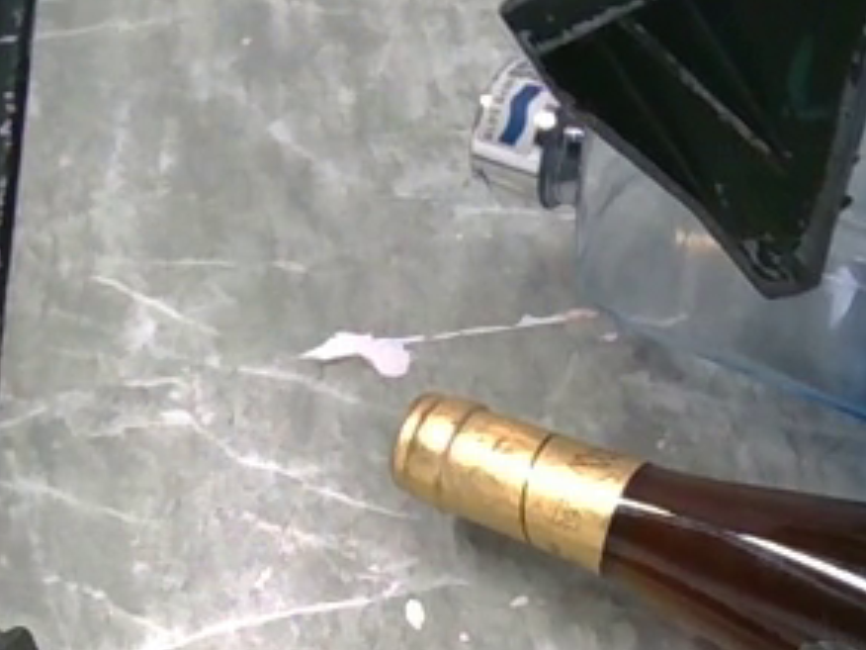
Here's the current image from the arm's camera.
object width the gold cap at pixel (514, 476):
2.7 centimeters
